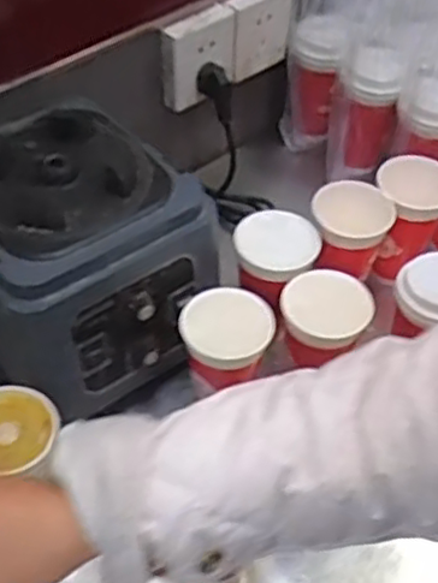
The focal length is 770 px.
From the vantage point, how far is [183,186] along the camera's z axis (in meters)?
0.726

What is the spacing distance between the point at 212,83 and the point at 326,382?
25.58 inches

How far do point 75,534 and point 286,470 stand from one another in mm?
108

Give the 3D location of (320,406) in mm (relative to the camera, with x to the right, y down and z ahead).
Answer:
(50, 56, 371)

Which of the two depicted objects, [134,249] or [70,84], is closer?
[134,249]

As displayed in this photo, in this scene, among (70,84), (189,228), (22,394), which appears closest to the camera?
(22,394)

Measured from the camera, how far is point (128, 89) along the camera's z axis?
35.56 inches

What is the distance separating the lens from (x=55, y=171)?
68.5cm

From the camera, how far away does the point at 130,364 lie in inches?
28.98

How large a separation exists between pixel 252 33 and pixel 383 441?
0.737 metres

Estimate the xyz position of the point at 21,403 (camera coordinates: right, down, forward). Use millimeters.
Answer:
(-170, 96, 649)

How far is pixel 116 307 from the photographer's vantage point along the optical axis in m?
0.700

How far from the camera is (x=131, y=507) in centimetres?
35.1

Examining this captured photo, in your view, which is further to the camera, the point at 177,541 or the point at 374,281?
the point at 374,281

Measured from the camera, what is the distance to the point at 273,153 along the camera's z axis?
3.834 feet

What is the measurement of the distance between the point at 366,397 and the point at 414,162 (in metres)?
0.560

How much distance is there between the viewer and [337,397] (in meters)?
0.372

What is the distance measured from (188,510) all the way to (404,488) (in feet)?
0.340

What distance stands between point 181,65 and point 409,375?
64.4 cm

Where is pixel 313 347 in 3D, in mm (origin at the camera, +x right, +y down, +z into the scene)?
(89, 54, 723)

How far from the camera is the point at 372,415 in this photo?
14.23 inches

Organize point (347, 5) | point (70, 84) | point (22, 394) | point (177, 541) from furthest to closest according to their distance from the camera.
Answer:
point (347, 5) → point (70, 84) → point (22, 394) → point (177, 541)
